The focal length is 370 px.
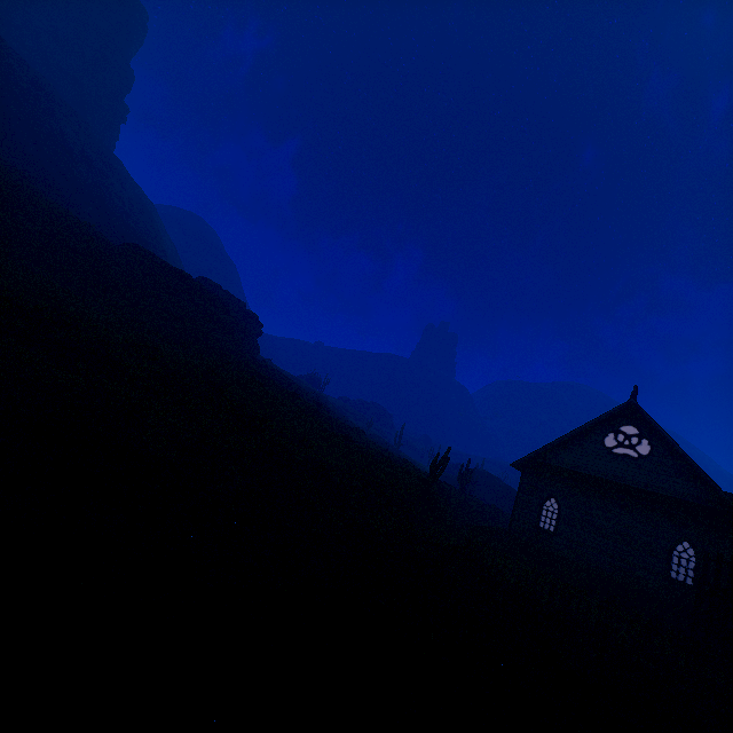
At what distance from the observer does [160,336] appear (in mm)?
24906

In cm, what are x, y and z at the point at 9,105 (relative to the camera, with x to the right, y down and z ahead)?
(-3641, -2659, 3741)

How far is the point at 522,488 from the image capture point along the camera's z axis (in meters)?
22.9

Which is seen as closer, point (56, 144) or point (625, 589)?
point (625, 589)

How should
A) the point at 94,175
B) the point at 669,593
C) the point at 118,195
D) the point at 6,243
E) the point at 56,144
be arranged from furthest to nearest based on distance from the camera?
the point at 118,195
the point at 94,175
the point at 56,144
the point at 6,243
the point at 669,593

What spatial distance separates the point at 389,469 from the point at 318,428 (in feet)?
16.1

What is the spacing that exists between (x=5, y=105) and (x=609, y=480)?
61.8 m

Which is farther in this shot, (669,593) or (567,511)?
(567,511)

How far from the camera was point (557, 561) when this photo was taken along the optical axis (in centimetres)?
2050

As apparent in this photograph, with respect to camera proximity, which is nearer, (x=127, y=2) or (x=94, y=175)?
(x=94, y=175)

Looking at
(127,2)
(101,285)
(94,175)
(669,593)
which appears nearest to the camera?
(669,593)

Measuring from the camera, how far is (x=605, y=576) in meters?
18.8

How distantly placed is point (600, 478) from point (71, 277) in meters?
33.9

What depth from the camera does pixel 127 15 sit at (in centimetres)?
5638

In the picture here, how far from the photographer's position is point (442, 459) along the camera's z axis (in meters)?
22.5

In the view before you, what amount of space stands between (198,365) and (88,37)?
63389 millimetres

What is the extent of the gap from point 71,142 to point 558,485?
202 ft

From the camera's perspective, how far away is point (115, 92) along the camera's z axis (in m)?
55.7

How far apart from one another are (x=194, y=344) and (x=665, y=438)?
96.9ft

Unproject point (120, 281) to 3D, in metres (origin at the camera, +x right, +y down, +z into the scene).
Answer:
(-18.32, -6.36, 27.33)

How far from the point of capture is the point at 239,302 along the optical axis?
4544 cm

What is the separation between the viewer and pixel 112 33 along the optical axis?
180ft

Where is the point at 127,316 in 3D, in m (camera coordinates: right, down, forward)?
(-15.01, -3.13, 23.03)
